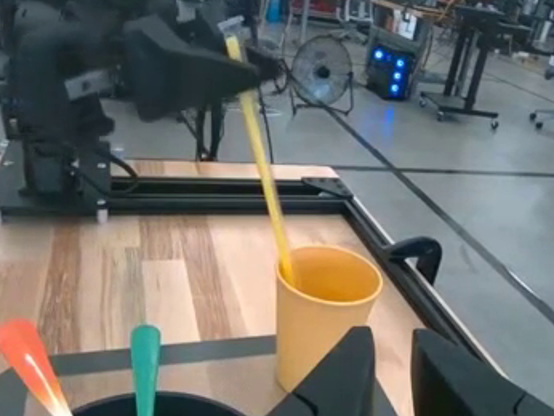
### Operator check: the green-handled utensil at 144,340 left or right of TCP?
It's left for the green-handled utensil at 144,340.

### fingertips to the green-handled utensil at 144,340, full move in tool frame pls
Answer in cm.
Move 12.6 cm to the left, 9.4 cm down and 16.9 cm forward.

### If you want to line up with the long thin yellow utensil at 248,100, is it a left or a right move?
Left, as far as I can tell.

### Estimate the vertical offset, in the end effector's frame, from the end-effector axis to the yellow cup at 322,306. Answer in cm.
The TCP, moving up or down in gripper coordinates to center on the yellow cup at 322,306, needs to go 9.8 cm down.

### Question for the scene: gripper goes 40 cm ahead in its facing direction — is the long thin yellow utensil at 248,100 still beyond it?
No

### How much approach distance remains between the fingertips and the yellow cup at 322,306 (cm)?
22.4 cm or so.

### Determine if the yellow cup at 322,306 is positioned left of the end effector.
Yes

